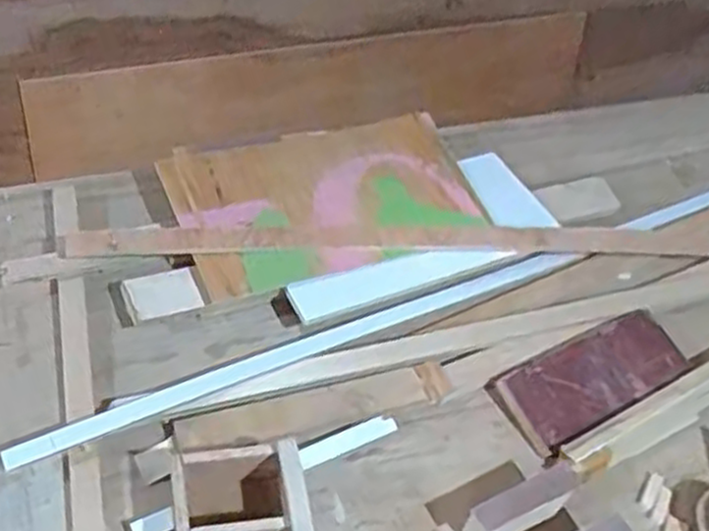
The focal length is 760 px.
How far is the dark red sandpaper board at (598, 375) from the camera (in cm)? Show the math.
Edge pixels: (513, 423), (662, 327)
Physical span ≈ 19.3 cm
Span in pixels = sqrt((662 - 513)^2 + (423 - 327)^2) = 177 px
Distance from the camera = focal length * physical span / span in pixels = 760 * 19.3 / 177 = 82.9 cm
